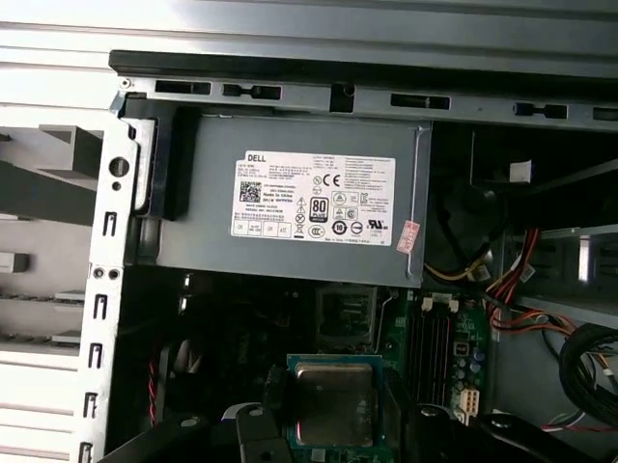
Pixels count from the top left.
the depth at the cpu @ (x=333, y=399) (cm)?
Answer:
14.5 centimeters.
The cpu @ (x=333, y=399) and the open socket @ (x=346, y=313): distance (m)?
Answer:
0.177 meters.
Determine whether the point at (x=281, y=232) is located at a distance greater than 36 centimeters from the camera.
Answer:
Nope.
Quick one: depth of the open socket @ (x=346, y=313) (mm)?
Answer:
321 millimeters.
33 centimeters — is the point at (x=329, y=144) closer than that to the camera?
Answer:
Yep.
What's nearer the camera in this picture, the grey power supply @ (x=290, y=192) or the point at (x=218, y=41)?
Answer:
The grey power supply @ (x=290, y=192).
